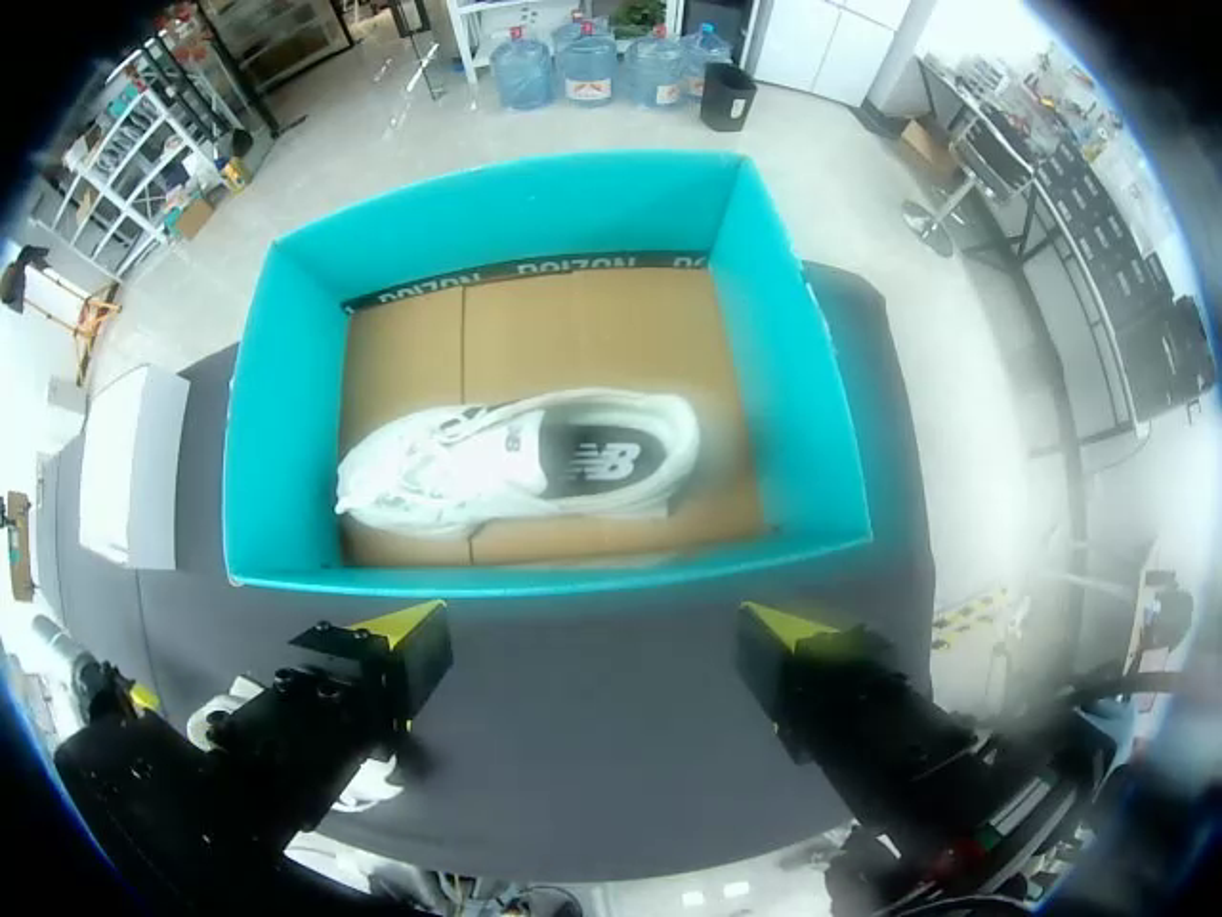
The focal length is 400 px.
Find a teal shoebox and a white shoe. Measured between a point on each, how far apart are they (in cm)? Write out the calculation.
Teal shoebox: pixel (583, 209), depth ≈ 28.2 cm
White shoe: pixel (443, 472), depth ≈ 24.9 cm
Difference across the image ≈ 23.1 cm
Depth difference = 28.2 − 24.9 = 3.3 cm
Straight-line distance = √(difference across the image² + depth difference²) = √(23.1² + 3.3²) = 23.3 cm
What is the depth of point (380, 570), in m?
0.30
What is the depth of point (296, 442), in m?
0.28
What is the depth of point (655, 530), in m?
0.33
